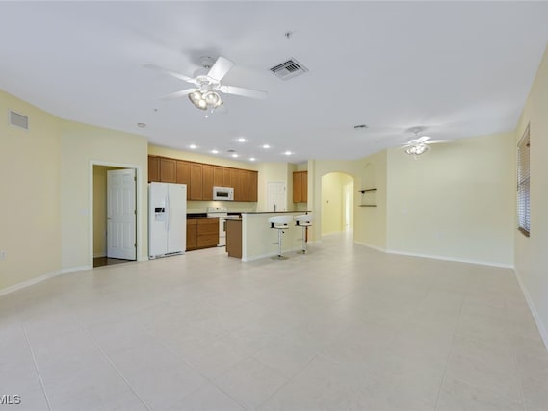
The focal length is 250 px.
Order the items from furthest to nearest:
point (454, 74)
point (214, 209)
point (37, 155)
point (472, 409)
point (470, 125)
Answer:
point (214, 209)
point (470, 125)
point (37, 155)
point (454, 74)
point (472, 409)

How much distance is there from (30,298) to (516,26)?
5.97 metres

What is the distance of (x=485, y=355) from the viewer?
7.18 ft

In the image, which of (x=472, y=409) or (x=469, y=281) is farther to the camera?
(x=469, y=281)

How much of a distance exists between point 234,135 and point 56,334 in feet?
14.1

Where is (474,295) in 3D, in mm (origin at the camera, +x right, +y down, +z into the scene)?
(2726, 1238, 3621)

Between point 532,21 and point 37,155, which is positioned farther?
point 37,155

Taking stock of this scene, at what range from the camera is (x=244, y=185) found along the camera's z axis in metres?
8.65

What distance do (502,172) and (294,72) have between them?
512cm

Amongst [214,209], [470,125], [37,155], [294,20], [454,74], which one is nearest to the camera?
[294,20]

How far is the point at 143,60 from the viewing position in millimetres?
2577

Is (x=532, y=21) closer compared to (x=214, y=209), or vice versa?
(x=532, y=21)

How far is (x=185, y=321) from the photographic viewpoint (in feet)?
8.79

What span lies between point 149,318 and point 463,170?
656cm

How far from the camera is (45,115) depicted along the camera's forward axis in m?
4.03

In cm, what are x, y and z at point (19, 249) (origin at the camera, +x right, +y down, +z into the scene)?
(-375, 65, 356)

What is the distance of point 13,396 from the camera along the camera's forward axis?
1571 mm

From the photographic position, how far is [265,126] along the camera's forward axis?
489 centimetres

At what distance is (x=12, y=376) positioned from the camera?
174 cm

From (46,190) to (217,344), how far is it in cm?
403

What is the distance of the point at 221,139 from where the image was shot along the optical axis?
5708 millimetres

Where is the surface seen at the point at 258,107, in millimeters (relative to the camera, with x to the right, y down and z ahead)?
(-248, -1508, 3892)

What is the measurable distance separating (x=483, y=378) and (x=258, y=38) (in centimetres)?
320
